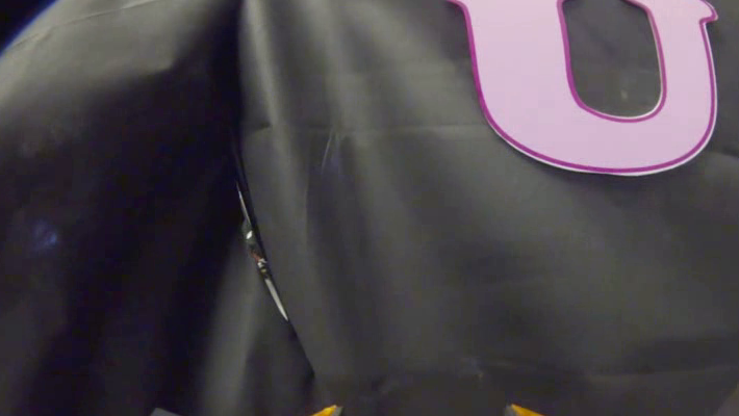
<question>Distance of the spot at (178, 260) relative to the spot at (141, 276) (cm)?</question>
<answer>~4.4 cm</answer>
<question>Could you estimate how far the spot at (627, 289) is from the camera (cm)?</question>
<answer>~27.4 cm</answer>
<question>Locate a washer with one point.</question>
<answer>not in the image</answer>
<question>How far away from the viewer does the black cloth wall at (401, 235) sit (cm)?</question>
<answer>~35.3 cm</answer>
